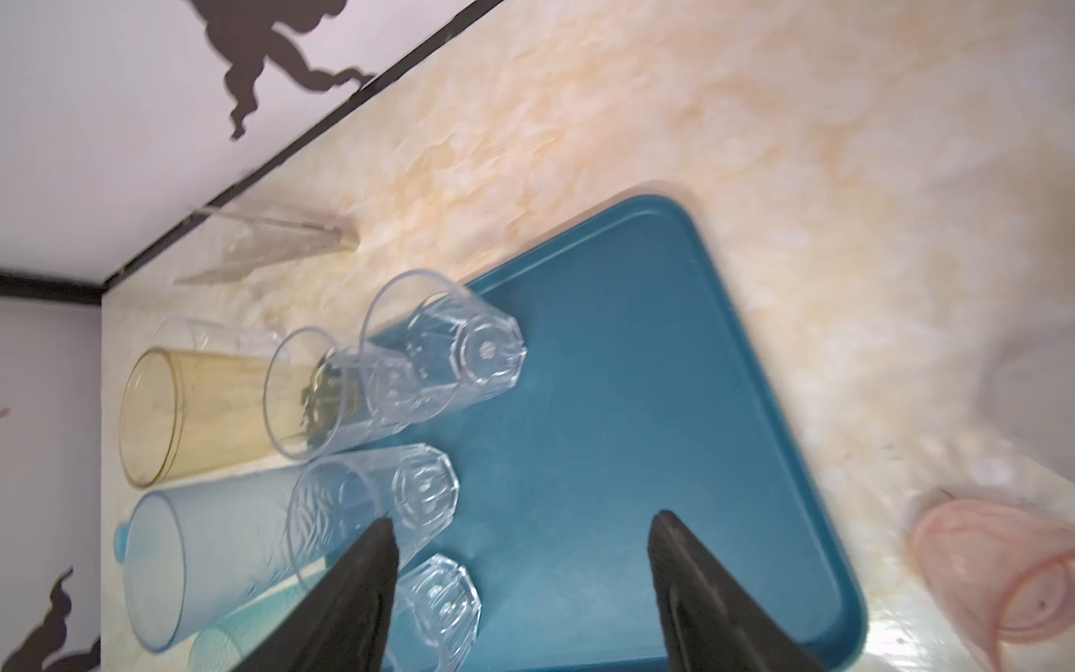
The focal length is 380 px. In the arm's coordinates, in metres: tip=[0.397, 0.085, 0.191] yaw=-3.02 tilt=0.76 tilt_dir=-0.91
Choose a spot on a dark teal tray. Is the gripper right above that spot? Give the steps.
Dark teal tray: at (636, 425)
Spot straight below the gripper: (634, 442)
Offset right in the image ≈ 0.001 m
Offset up in the image ≈ 0.011 m
Image right, in the arm's axes = (cos(yaw), sin(yaw)) = (cos(-3.02), sin(-3.02)) = (-0.993, -0.121)
Image up, in the arm's axes = (-sin(yaw), cos(yaw)) = (0.121, -0.993)
Move = offset right * image right + offset up * image up = 0.001 * (-0.993, -0.121) + 0.011 * (0.121, -0.993) = (0.000, -0.011) m
Target = tip + move = (0.397, 0.085) + (0.000, -0.011) = (0.397, 0.074) m
Distance to move = sqrt(0.000^2 + (-0.011)^2) = 0.011 m
Lined up (within 0.02 m)? 0.011 < 0.02, so yes
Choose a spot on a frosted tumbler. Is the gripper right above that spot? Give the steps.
Frosted tumbler: at (210, 542)
Spot straight below the gripper: (634, 442)
Offset right in the image ≈ -0.217 m
Offset up in the image ≈ -0.046 m
Image right, in the arm's axes = (cos(yaw), sin(yaw)) = (cos(-3.02), sin(-3.02)) = (-0.993, -0.121)
Image up, in the arm's axes = (-sin(yaw), cos(yaw)) = (0.121, -0.993)
Move = offset right * image right + offset up * image up = -0.217 * (-0.993, -0.121) + (-0.046) * (0.121, -0.993) = (0.210, 0.072) m
Target = tip + move = (0.397, 0.085) + (0.210, 0.072) = (0.607, 0.157) m
Distance to move = sqrt(0.210^2 + 0.072^2) = 0.222 m
Lined up (within 0.02 m)? 0.222 >= 0.02, so no
